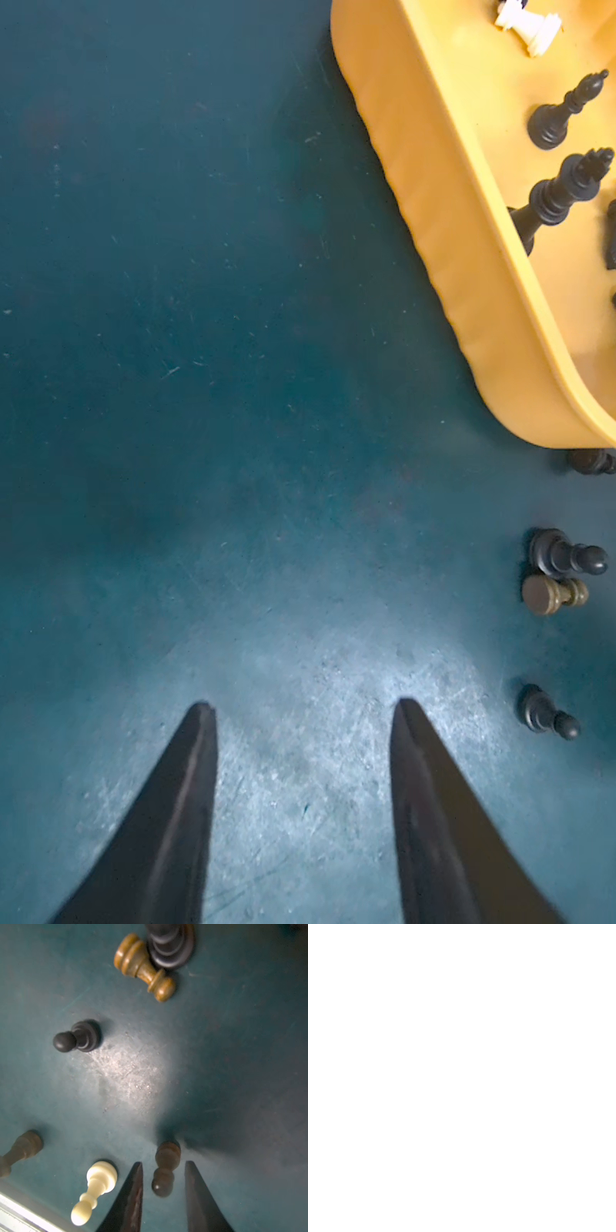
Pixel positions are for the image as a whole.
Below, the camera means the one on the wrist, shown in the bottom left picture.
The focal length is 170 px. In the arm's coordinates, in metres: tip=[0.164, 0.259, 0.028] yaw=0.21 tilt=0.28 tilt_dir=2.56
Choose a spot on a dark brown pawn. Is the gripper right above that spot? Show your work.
Dark brown pawn: pixel (165, 1171)
Going straight down, the gripper lands at: (158, 1174)
Gap right in the image ~ 0.003 m
Gap up in the image ~ -0.002 m
Image right, in the arm's axes = (cos(yaw), sin(yaw)) = (cos(0.21), sin(0.21)) = (0.978, 0.208)
Image up, in the arm's axes = (-sin(yaw), cos(yaw)) = (-0.208, 0.978)
Move = gap right * image right + gap up * image up = 0.003 * (0.978, 0.208) + (-0.002) * (-0.208, 0.978) = (0.003, -0.001) m
New position = tip + move = (0.164, 0.259) + (0.003, -0.001) = (0.167, 0.258) m
Length of the move = sqrt(0.003**2 + (-0.001)**2) = 0.003 m
Lined up (within 0.02 m)? 0.003 < 0.02, so yes
